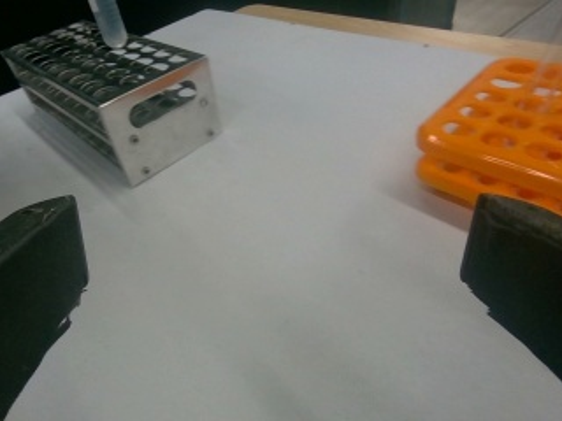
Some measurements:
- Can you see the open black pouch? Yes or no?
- no
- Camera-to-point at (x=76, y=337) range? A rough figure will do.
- 21 centimetres
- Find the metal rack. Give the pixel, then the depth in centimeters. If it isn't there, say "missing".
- (x=139, y=97), 28 centimetres
